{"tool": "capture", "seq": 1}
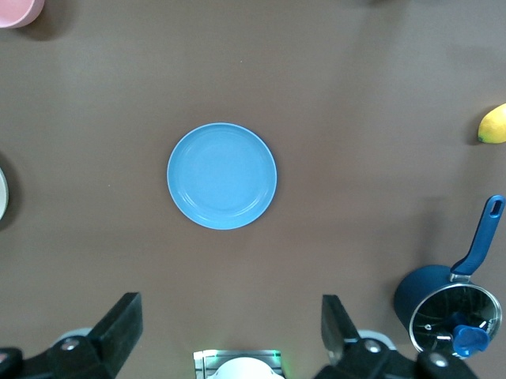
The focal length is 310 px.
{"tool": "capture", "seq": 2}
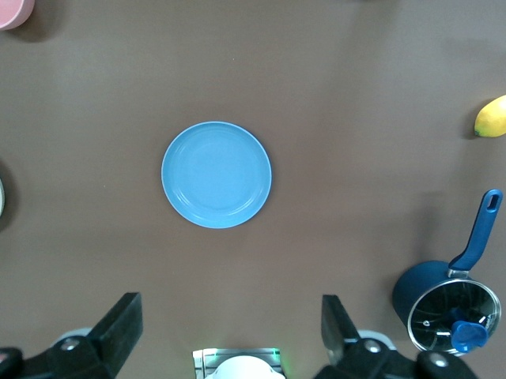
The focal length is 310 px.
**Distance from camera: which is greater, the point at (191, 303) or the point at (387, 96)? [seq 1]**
point at (191, 303)

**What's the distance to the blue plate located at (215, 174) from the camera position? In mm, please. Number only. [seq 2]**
568

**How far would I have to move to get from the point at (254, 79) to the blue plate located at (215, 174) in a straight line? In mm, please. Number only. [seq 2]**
183

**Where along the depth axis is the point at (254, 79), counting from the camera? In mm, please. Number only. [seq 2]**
532

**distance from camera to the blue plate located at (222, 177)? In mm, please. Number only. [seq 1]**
570

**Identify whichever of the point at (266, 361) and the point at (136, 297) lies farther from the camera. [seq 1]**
point at (266, 361)

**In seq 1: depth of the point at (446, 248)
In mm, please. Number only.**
621

